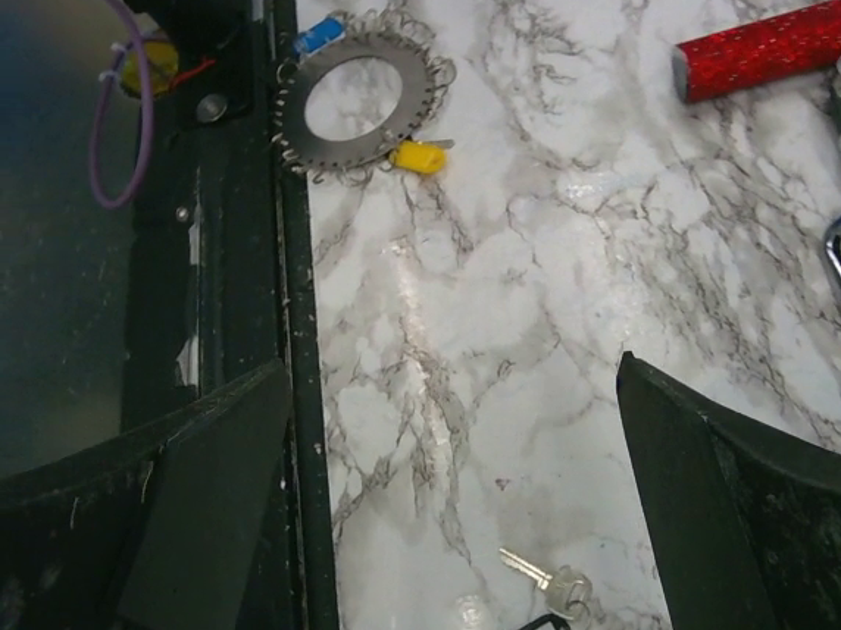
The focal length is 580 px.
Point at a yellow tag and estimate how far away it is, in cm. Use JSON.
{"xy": [427, 159], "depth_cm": 41.7}
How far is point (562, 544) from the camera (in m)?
0.318
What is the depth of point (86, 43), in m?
0.571
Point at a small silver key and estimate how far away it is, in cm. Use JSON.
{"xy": [566, 588], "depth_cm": 30.9}
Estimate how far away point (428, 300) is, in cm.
38.9
